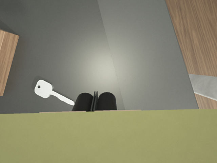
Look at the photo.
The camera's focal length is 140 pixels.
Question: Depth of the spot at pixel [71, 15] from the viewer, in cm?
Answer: ~16 centimeters

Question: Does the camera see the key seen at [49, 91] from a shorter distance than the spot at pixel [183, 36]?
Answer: yes

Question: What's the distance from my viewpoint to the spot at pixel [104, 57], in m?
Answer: ~0.16 meters

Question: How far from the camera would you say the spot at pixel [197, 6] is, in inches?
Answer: ~40 inches

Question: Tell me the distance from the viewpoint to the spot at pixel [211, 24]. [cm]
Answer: ~101 centimeters

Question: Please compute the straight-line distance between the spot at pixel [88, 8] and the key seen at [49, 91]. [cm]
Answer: ~11 centimeters

